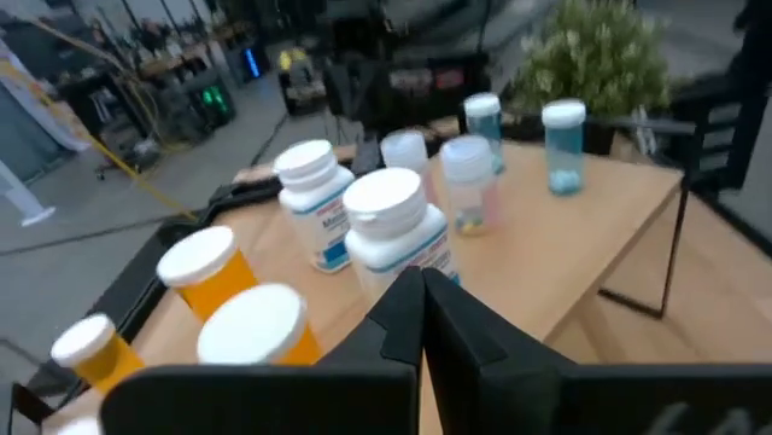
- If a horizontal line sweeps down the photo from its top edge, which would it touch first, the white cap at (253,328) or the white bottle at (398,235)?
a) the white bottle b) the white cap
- a)
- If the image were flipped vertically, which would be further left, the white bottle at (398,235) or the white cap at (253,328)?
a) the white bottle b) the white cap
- b)
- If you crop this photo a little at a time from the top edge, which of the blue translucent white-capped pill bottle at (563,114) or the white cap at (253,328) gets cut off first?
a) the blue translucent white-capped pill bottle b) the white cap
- a)
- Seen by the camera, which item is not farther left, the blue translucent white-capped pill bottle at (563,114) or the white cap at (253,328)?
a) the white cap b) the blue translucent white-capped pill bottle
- b)
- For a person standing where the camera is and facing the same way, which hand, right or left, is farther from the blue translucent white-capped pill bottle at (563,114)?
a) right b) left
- b)
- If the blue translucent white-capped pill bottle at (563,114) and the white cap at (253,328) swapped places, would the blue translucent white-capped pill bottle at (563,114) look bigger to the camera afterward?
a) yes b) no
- a)
